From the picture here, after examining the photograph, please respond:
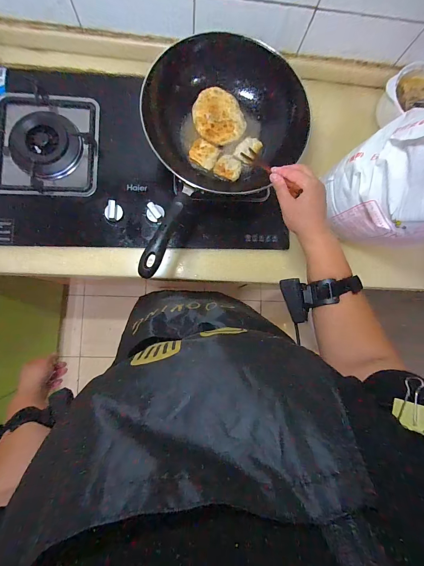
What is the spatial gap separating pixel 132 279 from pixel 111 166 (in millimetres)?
841

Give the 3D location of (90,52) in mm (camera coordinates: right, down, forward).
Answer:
(-294, -558, 644)

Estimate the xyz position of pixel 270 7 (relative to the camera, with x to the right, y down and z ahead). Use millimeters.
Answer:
(127, -603, 580)

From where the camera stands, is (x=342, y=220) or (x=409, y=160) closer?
(x=409, y=160)

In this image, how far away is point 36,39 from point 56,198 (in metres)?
0.39

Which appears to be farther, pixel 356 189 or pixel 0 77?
pixel 0 77

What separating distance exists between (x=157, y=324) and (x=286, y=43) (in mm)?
727

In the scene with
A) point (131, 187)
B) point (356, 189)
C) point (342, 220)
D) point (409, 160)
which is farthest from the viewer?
point (131, 187)

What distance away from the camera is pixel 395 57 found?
657 mm

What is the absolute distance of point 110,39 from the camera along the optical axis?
24.60 inches

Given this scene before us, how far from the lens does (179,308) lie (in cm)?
41.9

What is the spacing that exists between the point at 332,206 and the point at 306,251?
0.22m

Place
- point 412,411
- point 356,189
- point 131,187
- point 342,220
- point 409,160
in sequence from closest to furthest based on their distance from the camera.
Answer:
point 412,411 → point 409,160 → point 356,189 → point 342,220 → point 131,187

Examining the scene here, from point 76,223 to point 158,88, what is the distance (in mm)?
325

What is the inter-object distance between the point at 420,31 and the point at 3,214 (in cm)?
102.0

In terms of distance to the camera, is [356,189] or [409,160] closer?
[409,160]

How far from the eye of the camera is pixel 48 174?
1.954ft

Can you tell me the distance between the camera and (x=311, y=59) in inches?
25.98

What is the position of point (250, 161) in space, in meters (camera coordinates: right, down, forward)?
(0.084, -0.263, 0.576)

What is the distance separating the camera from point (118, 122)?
604mm

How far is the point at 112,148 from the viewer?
23.93 inches

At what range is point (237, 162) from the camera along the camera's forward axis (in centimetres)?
57.7

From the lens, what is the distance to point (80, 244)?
596 millimetres
